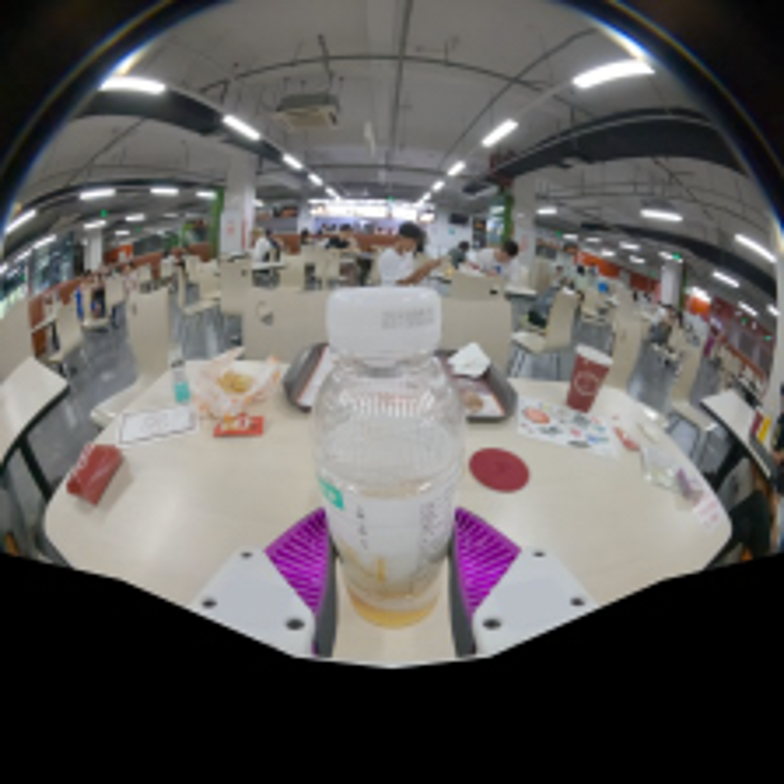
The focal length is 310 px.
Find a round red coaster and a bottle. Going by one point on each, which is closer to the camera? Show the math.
Round red coaster: at (495, 470), depth ≈ 39.6 cm
Bottle: at (386, 421), depth ≈ 8.4 cm
Comparison: 8.4 < 39.6
Closer to the camera: bottle
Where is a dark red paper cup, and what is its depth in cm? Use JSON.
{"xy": [593, 365], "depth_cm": 51.3}
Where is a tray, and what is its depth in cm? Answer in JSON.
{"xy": [299, 372], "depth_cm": 55.9}
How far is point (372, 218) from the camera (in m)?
6.883
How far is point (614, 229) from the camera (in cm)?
539.1
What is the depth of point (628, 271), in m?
5.635
